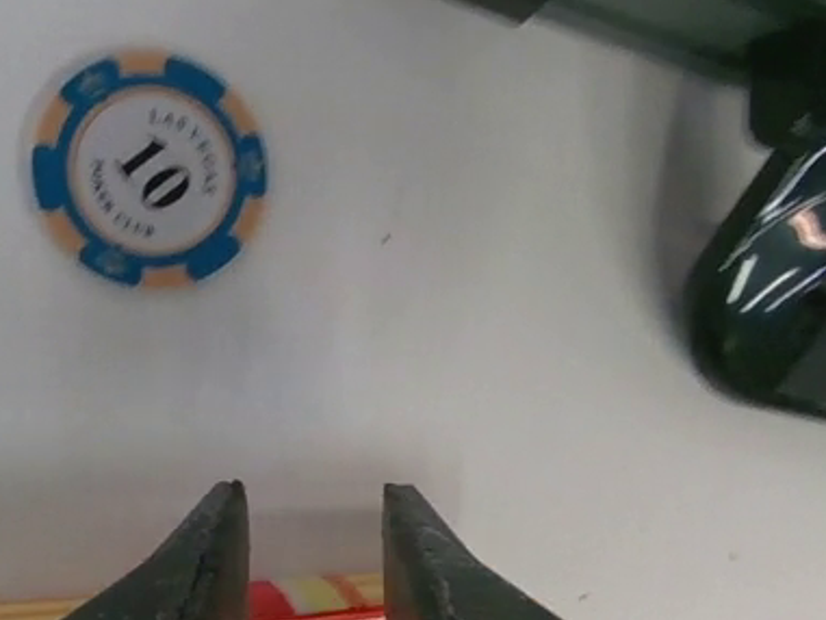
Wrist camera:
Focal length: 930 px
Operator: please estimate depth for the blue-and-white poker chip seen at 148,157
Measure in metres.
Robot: Its depth is about 0.160 metres.
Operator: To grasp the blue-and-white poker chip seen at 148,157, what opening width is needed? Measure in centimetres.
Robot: About 4.0 centimetres.
